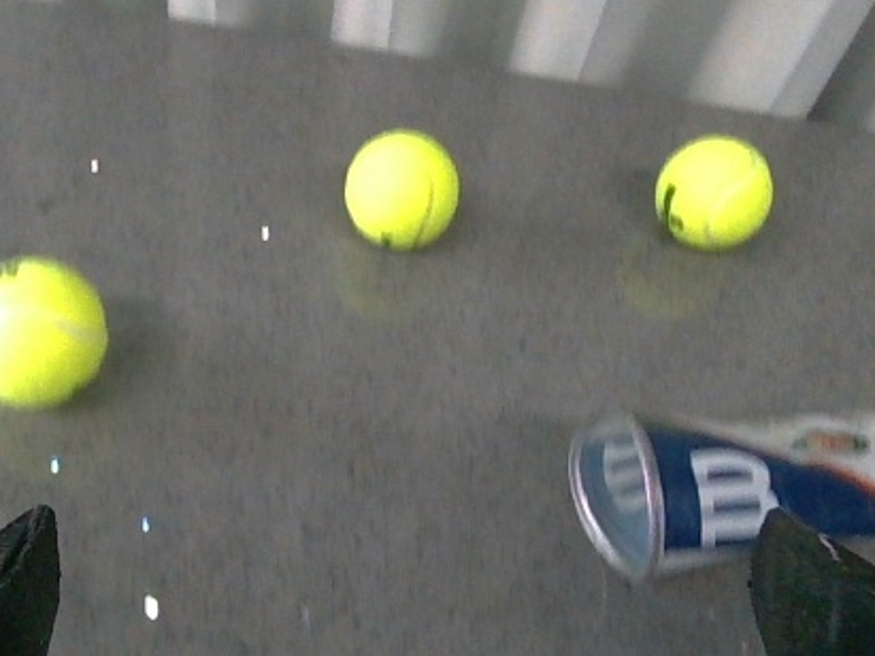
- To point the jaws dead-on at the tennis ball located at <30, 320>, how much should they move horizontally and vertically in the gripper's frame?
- Left: 13.7 cm, down: 10.1 cm.
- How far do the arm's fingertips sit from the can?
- About 27.0 cm.
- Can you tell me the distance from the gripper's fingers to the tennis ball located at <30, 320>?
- About 31.0 cm.
